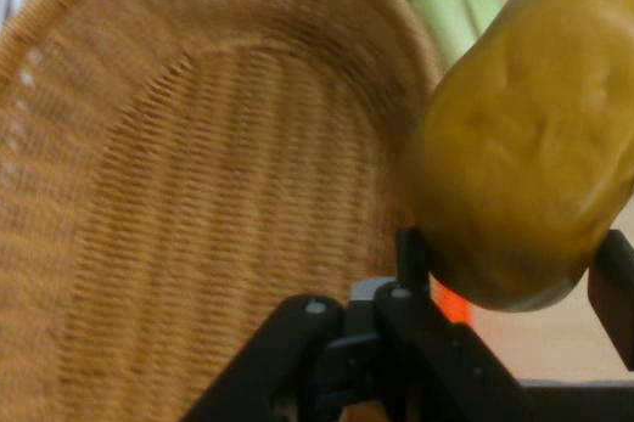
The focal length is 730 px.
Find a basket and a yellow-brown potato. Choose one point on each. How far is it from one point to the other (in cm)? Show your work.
Basket: pixel (217, 82), depth ~ 45.2 cm
Yellow-brown potato: pixel (549, 122), depth ~ 14.4 cm
Offset in the image plane ~ 13.9 cm
Depth offset = 45.2 - 14.4 = 30.8 cm
Distance = sqrt(offset in the image plane**2 + depth offset**2) = sqrt(13.9**2 + 30.8**2) = 33.8 cm
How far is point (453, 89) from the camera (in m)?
0.160
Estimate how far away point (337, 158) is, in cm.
42.4
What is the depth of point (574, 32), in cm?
14.5
